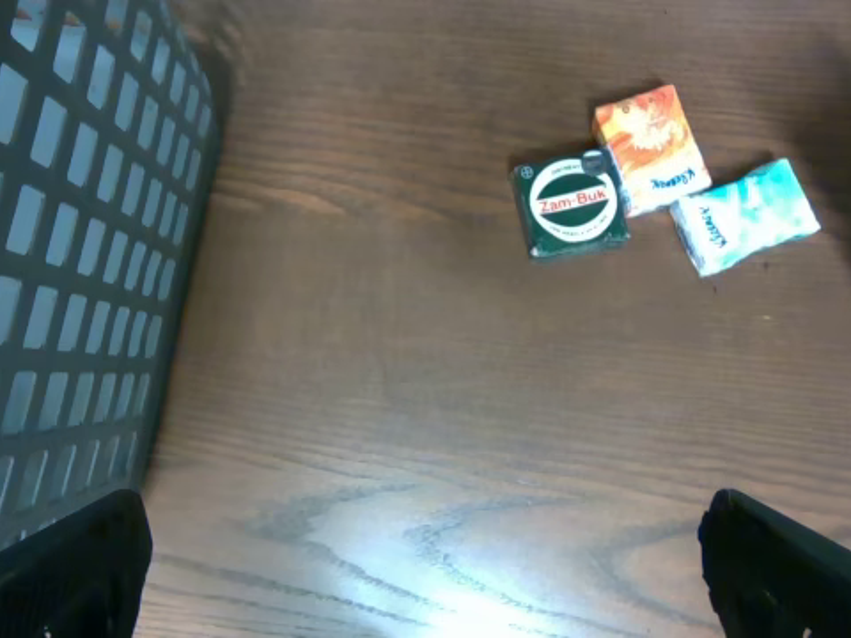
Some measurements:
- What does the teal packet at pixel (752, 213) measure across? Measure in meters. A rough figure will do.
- 0.04 meters
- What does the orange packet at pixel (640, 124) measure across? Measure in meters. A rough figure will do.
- 0.05 meters
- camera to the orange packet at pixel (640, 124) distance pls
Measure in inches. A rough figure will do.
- 15 inches
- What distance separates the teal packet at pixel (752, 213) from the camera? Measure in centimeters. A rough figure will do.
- 35 centimeters
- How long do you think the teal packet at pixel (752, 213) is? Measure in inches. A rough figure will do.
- 3 inches
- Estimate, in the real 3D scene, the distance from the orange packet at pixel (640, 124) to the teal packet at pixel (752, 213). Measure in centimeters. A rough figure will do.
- 9 centimeters
